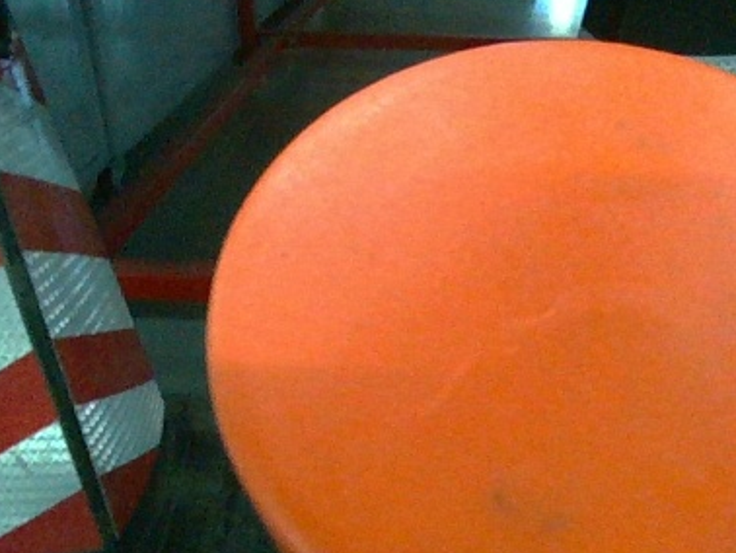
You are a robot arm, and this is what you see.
Prompt: Tell me the distance between the camera and point (133, 516).
Response: 0.729 meters.

Prompt: Where along the depth axis is point (69, 530), counting from the camera?
Response: 0.664 meters.

Prompt: Please tell me the depth of point (265, 363) as seen from the camera.
Response: 0.072 meters.

Prompt: how far away is point (711, 497) from the camera in this shot
Response: 0.063 meters.

Prompt: Find the real distance, not the image one, between point (308, 331) and point (571, 294).
Response: 0.024 meters.

